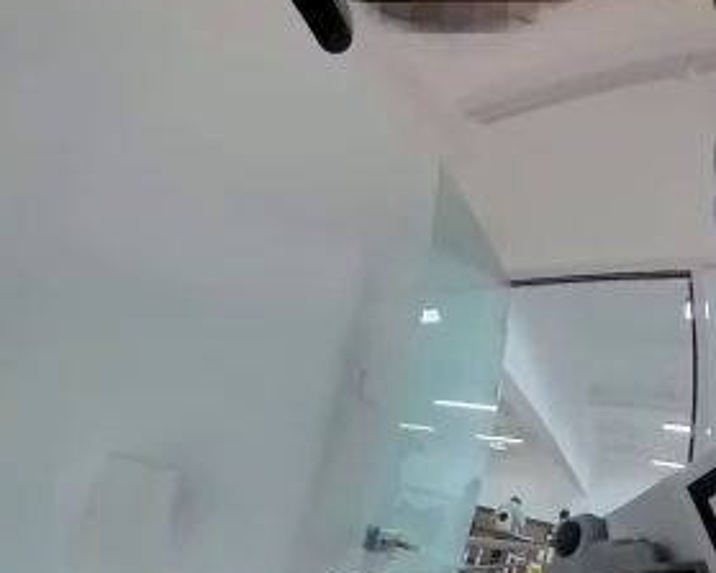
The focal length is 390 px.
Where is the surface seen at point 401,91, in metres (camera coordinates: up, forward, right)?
(0.793, 1.648, 0.203)

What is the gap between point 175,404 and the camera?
2.243 ft

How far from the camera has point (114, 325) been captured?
0.62 meters

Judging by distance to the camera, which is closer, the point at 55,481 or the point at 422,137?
the point at 55,481

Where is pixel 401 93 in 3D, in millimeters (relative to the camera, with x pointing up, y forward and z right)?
(777, 1638, 200)

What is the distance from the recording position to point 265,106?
1029mm

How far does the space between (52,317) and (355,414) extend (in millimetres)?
837

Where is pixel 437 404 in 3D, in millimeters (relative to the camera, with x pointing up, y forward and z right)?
(-426, 1455, 311)

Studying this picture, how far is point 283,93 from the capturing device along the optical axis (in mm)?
1095

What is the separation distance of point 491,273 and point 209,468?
1.65 meters

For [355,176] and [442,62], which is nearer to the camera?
[355,176]

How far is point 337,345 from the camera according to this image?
107.4 centimetres

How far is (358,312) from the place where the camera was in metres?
1.16

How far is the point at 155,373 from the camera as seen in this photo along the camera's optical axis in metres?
0.66

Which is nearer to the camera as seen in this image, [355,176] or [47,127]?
[47,127]

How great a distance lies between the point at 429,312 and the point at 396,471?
1.897 ft

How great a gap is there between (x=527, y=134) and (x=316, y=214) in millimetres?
1691

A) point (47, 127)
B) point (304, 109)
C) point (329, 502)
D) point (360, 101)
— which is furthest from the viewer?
point (360, 101)

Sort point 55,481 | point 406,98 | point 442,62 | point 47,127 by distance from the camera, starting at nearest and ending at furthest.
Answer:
1. point 55,481
2. point 47,127
3. point 406,98
4. point 442,62

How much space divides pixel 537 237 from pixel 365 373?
140.0cm

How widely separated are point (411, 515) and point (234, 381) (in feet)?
2.84

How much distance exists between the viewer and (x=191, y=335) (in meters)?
0.74

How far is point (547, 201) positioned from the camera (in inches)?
83.54
